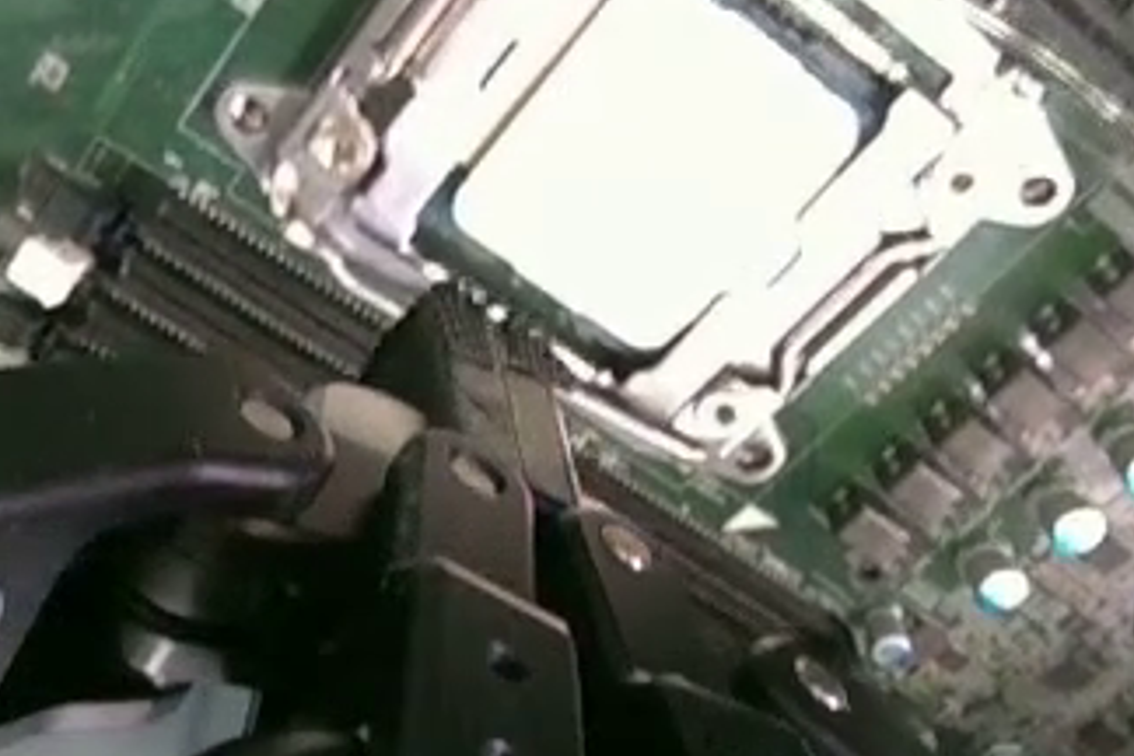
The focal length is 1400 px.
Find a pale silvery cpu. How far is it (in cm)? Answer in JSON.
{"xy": [670, 148], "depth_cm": 18.3}
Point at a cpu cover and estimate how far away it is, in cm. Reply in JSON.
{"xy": [306, 106], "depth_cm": 18.8}
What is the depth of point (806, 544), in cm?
22.6
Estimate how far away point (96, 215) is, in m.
0.19
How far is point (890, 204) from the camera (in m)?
0.19
